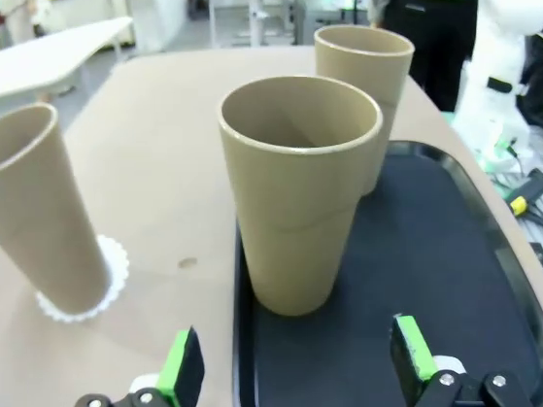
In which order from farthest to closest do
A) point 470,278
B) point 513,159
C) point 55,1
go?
point 55,1 → point 513,159 → point 470,278

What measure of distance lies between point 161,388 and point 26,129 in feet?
0.729

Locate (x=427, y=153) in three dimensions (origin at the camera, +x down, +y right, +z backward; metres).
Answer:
(-0.063, 0.196, -0.413)

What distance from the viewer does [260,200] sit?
6.92 inches

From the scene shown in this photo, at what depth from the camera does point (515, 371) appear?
0.212 m

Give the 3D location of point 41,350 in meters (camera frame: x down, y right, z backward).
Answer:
(0.121, -0.193, -0.234)

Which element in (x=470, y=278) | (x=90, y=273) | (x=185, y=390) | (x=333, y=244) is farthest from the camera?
(x=470, y=278)

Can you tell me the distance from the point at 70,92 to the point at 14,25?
2.939ft

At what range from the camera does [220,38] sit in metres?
3.505

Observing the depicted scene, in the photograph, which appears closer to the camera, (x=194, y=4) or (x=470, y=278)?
(x=470, y=278)

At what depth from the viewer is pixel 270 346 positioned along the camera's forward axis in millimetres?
246

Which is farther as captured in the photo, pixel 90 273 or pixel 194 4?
pixel 194 4

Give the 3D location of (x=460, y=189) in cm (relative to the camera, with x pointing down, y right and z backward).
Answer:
(-1.7, 21.8, -36.9)

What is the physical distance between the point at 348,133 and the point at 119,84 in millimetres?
553

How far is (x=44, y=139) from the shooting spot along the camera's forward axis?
0.568 ft

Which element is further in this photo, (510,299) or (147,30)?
(147,30)

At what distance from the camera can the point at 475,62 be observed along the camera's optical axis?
1.930ft

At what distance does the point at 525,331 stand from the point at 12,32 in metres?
3.423

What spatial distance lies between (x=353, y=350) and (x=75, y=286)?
0.714ft

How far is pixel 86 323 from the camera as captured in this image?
0.840ft

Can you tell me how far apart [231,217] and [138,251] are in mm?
97

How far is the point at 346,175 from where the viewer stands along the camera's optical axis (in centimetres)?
16.4

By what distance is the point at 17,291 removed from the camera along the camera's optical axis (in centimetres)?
27.5
